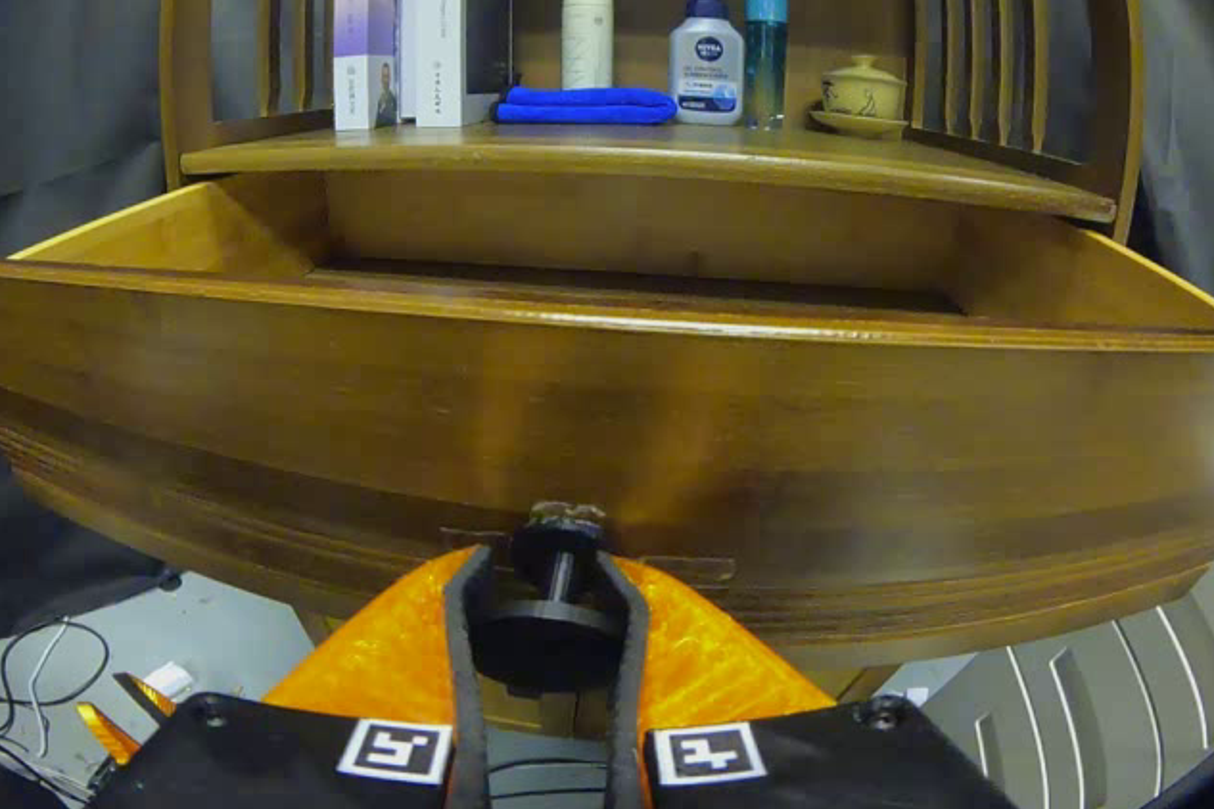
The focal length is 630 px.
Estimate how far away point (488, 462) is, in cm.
14.4
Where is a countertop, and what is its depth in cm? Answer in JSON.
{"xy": [641, 154], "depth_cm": 28.2}
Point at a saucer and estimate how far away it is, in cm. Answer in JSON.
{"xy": [858, 125], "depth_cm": 47.2}
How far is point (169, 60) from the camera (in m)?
0.30
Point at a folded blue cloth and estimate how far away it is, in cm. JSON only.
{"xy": [583, 104], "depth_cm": 44.6}
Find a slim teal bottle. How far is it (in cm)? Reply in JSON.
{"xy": [768, 54], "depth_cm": 46.6}
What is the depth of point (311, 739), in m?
0.06
